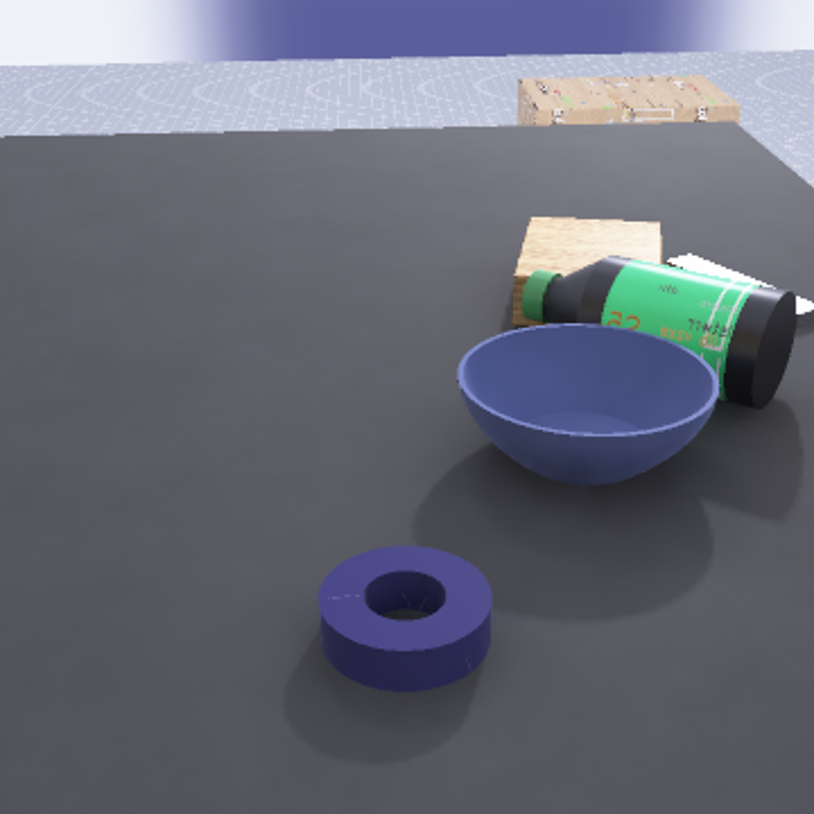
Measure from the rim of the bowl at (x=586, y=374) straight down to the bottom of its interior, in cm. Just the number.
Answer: 3.9
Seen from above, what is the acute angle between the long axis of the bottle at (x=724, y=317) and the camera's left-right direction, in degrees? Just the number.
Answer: 35
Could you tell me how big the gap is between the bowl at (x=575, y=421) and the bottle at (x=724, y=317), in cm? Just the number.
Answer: 0.6
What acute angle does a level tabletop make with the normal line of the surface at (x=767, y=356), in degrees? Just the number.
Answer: 1
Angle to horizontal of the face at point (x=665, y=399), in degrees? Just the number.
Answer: 52
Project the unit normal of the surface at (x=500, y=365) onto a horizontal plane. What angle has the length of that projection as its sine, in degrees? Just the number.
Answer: 64
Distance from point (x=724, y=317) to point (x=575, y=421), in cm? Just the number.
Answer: 9.2
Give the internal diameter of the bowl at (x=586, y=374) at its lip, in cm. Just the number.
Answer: 12.0
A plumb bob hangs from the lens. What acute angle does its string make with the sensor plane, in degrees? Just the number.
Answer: 27
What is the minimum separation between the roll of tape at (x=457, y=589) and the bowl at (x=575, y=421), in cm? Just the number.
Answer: 7.8
